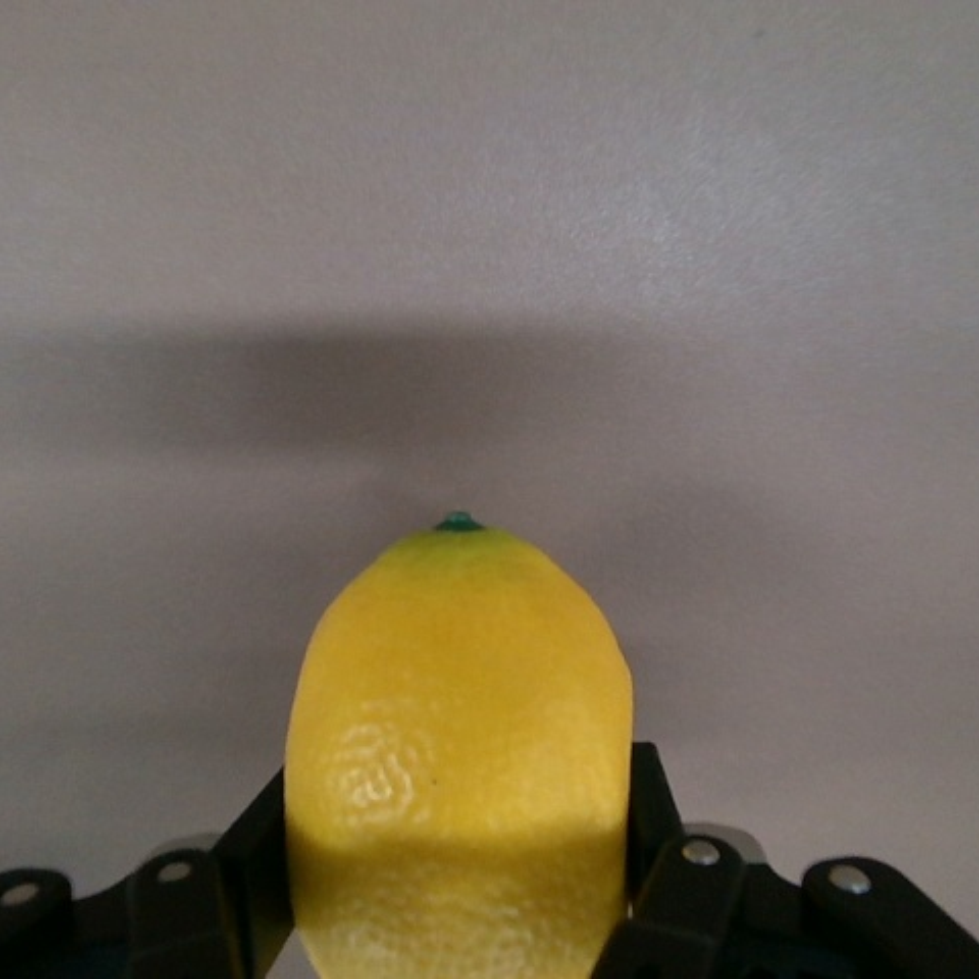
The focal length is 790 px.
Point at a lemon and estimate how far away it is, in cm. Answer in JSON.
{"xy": [457, 776], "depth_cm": 11.2}
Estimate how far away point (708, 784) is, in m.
0.214
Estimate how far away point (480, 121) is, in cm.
17.6
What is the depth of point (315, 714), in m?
0.123
